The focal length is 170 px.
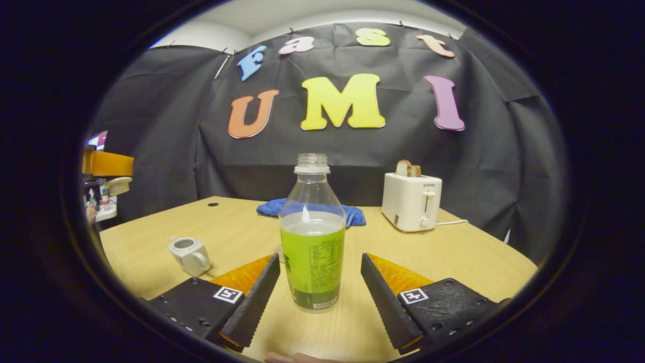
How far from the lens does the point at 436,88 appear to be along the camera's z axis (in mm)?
450

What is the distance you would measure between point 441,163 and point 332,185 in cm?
47.6

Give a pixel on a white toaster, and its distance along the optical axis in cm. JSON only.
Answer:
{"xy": [411, 201], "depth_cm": 36.7}

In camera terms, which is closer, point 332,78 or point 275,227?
point 275,227

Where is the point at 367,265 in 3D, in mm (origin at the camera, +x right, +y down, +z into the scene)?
(39, 82, 120)

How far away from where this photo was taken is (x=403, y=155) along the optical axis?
1.874 ft

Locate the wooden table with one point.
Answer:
[453, 256]

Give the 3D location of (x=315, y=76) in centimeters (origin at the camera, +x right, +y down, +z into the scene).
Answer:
(-3.5, -59.9, 65.8)

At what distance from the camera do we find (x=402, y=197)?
15.50 inches

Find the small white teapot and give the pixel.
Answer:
(188,254)

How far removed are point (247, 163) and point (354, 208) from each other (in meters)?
0.583

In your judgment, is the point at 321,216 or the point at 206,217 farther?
the point at 206,217

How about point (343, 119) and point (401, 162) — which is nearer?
point (401, 162)

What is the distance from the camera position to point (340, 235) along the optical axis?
0.131 m

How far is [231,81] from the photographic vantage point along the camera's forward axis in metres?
0.832

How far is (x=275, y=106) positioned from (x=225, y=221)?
651mm

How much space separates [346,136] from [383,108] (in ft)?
0.700

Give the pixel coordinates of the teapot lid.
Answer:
(118, 185)

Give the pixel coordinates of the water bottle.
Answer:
(312, 242)

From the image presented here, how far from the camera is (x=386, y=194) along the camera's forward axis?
0.526m

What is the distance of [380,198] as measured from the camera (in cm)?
63.9

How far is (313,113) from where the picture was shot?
0.669 metres
